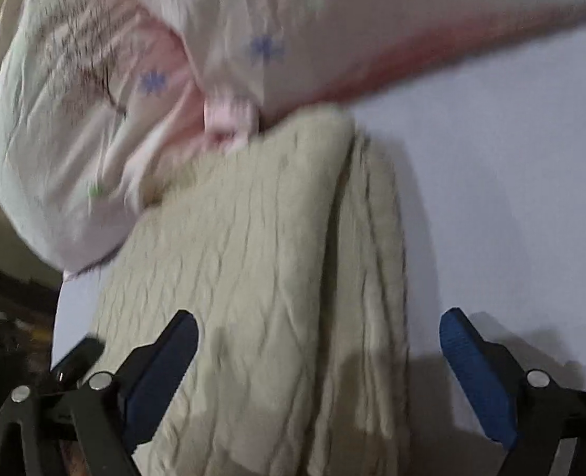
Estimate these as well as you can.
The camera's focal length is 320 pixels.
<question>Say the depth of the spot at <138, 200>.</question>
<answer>About 32.7 cm</answer>
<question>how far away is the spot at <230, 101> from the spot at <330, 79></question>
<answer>About 8.7 cm</answer>
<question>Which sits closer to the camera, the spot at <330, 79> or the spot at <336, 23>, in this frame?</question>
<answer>The spot at <336, 23></answer>
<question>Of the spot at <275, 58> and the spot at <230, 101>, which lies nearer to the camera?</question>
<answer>The spot at <275, 58></answer>
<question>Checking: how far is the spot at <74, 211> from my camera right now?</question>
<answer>About 36.1 cm</answer>
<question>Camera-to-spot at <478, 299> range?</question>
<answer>About 13.3 cm</answer>
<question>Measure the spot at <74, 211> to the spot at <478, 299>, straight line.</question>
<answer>About 45.1 cm</answer>
